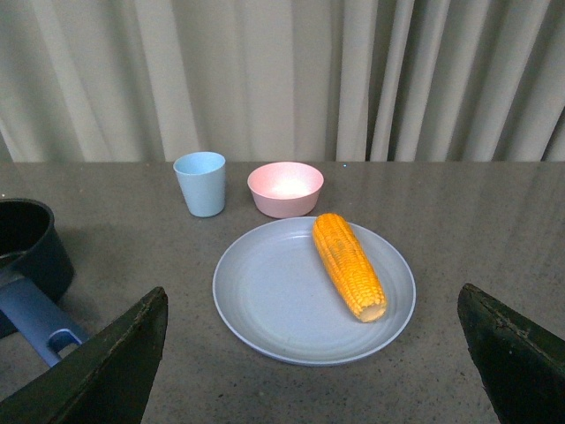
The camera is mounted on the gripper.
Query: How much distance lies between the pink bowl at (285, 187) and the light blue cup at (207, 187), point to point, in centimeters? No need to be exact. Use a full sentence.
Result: Taking depth into account, the pink bowl at (285, 187) and the light blue cup at (207, 187) are 15 centimeters apart.
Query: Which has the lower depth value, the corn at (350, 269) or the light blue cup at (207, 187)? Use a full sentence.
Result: In this photo, of the corn at (350, 269) and the light blue cup at (207, 187), the one closer to the camera is the corn.
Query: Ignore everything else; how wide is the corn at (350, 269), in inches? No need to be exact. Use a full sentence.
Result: Width-wise, the corn at (350, 269) comes in at 2 inches.
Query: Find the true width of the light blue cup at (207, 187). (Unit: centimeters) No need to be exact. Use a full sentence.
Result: The span of the light blue cup at (207, 187) from edge to edge is 7 centimeters.
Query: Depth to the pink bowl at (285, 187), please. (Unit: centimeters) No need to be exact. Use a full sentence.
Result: From the lens, the pink bowl at (285, 187) is about 61 centimeters away.
